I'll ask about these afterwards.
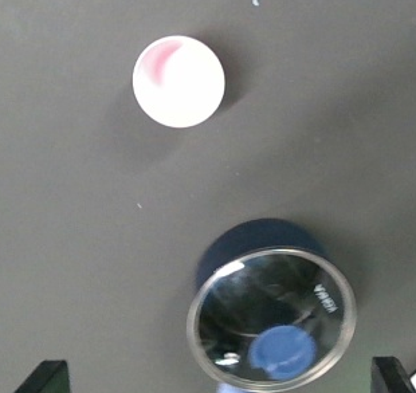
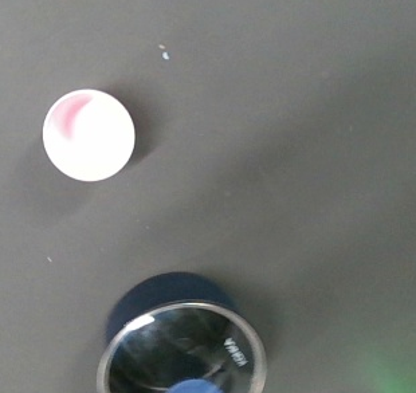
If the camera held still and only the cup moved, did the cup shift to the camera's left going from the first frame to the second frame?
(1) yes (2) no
(1) yes

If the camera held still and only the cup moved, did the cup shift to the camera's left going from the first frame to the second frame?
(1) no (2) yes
(2) yes

